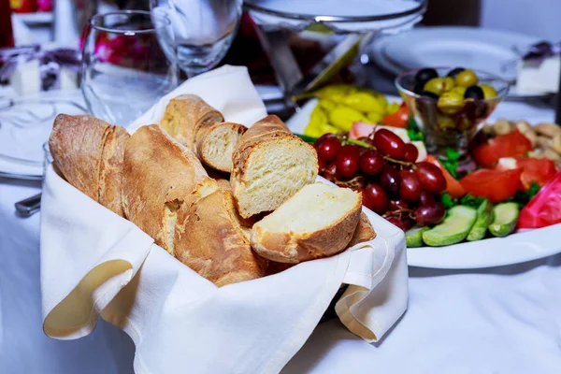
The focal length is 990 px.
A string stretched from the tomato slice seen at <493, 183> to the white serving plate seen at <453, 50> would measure 43 cm.
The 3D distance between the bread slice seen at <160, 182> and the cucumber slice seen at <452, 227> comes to 25 cm.
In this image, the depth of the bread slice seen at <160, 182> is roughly 73 cm.
